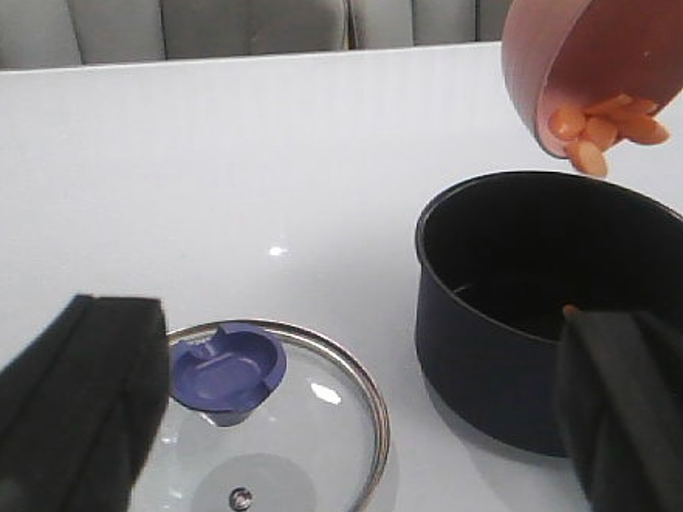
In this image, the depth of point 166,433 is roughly 0.434 meters.
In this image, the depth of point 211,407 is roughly 0.377 meters.
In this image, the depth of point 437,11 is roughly 1.168 meters.
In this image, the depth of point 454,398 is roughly 0.434 meters.
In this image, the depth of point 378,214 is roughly 0.618 meters.
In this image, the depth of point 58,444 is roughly 0.079 meters.
